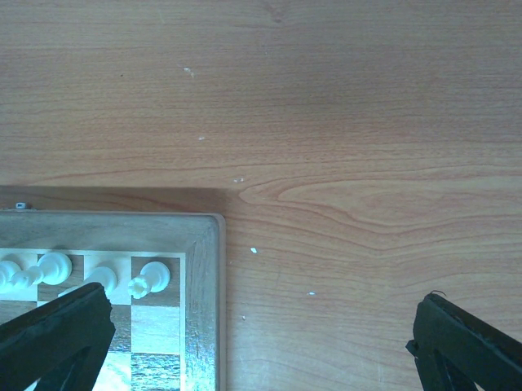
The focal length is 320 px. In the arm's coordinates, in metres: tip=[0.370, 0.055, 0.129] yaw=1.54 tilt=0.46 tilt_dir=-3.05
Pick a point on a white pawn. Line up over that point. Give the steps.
White pawn: pixel (152, 278)
Spot straight below the gripper: (276, 247)
Error right in the image: about -0.069 m
Error up in the image: about -0.014 m
Image right, in the arm's axes = (cos(yaw), sin(yaw)) = (cos(1.54), sin(1.54)) = (0.031, 1.000)
Image up, in the arm's axes = (-sin(yaw), cos(yaw)) = (-1.000, 0.031)
Move = error right * image right + error up * image up = -0.069 * (0.031, 1.000) + (-0.014) * (-1.000, 0.031) = (0.012, -0.069) m
Goal = tip + move = (0.370, 0.055) + (0.012, -0.069) = (0.382, -0.014) m
Length of the move = sqrt(0.012^2 + (-0.069)^2) = 0.070 m
Already lined up (within 0.02 m)? 0.070 >= 0.02, so no
